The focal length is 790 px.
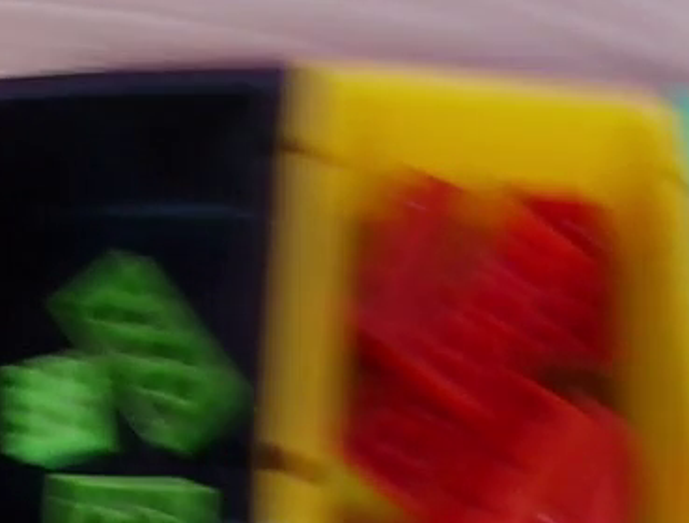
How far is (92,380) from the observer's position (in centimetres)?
25.6

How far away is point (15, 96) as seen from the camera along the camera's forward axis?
23.6cm

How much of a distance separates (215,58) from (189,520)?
0.665 feet

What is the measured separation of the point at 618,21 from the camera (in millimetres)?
361

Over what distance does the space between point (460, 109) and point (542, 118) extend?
1.04 inches

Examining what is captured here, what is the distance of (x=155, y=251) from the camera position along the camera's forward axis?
29.6cm

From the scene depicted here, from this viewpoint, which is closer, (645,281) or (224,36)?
(645,281)

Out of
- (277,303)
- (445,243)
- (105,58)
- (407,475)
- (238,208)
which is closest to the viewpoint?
(277,303)

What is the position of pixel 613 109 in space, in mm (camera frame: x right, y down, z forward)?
(84, -51, 238)

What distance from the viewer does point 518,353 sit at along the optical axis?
0.233m

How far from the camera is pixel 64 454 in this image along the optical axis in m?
0.251

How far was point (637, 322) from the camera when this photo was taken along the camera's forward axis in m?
0.245

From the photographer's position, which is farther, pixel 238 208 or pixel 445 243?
pixel 238 208

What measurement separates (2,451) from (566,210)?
0.221 m

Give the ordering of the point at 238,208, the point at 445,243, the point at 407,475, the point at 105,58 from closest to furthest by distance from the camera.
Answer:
the point at 407,475 < the point at 445,243 < the point at 238,208 < the point at 105,58

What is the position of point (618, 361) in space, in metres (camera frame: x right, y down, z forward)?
(0.094, 0.033, 0.257)

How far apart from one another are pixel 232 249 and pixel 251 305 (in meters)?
0.096

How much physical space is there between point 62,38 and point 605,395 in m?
0.290

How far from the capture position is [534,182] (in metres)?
0.274

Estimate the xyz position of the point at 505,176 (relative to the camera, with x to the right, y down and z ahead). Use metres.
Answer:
(0.056, -0.031, 0.272)

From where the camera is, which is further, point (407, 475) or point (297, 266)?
point (407, 475)

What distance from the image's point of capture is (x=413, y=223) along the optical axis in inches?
10.44

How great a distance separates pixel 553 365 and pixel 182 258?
0.464 ft
